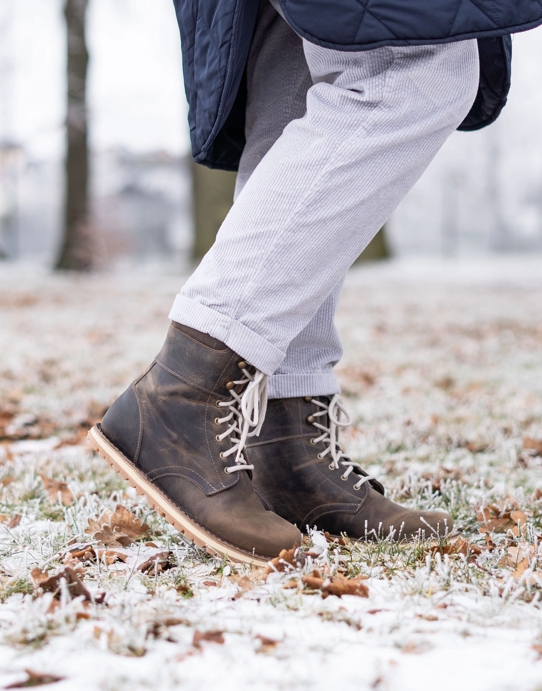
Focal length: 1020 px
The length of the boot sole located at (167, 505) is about 0.27 meters.
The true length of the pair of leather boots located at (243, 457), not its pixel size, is 0.43 meters.
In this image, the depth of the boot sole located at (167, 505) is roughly 1.23 meters.
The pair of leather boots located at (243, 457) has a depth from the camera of 1.25 meters.
